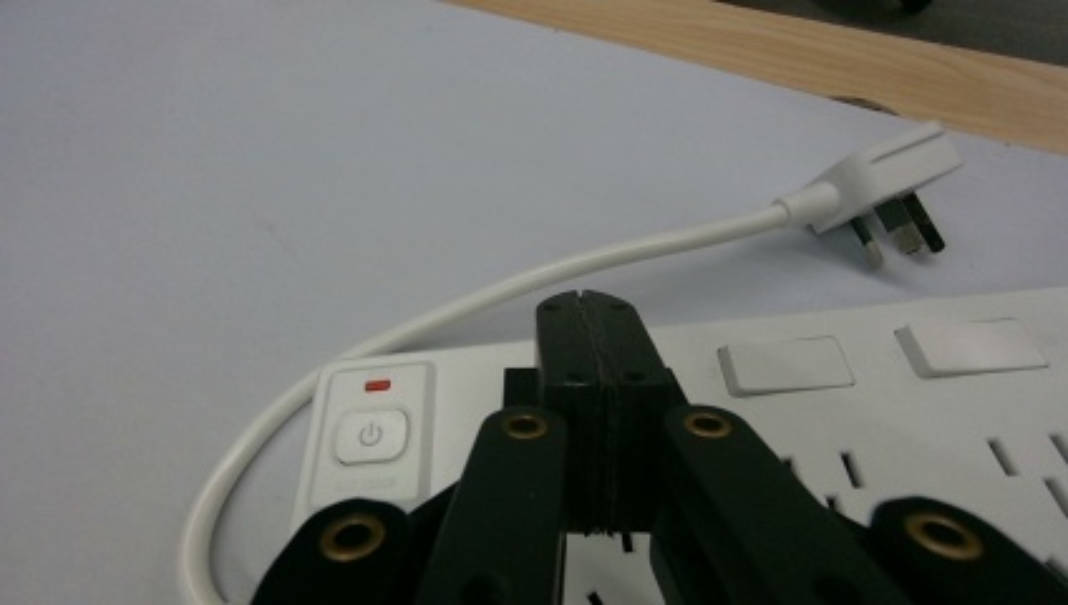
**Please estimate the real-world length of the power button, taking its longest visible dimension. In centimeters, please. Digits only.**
1.8

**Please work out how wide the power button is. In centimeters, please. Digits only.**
1.2

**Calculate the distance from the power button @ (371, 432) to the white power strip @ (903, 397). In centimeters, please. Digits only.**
12.6

